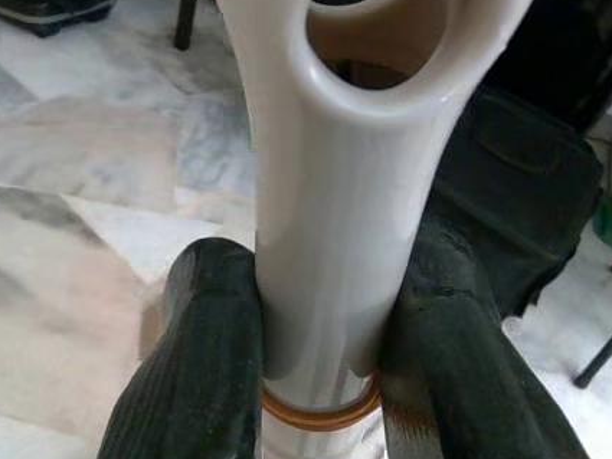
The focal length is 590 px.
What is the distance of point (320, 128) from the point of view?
6.0cm

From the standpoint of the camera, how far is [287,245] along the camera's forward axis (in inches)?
2.94

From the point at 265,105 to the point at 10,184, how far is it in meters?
1.121

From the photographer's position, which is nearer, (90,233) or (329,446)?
(329,446)

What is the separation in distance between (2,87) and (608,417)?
4.532 ft

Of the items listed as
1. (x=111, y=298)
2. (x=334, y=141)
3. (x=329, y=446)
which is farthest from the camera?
(x=111, y=298)

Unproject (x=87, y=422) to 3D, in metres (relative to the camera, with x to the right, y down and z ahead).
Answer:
(-0.305, 0.269, 0.800)

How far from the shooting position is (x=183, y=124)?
4.339 feet

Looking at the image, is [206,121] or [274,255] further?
[206,121]

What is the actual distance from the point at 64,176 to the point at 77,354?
15.51 inches

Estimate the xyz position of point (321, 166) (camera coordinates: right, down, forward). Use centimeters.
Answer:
(0.2, -0.7, 6.3)

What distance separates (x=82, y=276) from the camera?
37.66 inches

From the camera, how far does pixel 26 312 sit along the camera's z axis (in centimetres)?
88.2

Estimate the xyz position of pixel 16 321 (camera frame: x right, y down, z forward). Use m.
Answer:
(-0.439, 0.140, 0.868)

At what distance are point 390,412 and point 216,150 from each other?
124.3 cm

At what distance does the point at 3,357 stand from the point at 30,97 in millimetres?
640

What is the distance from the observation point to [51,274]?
0.943 meters

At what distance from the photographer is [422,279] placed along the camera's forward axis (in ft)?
0.280

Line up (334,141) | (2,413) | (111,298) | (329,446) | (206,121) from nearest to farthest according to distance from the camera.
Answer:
(334,141) < (329,446) < (2,413) < (111,298) < (206,121)

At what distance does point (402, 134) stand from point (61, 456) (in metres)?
0.833

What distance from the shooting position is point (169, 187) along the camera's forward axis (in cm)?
116.6

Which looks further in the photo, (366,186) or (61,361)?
(61,361)

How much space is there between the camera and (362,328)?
0.273 ft
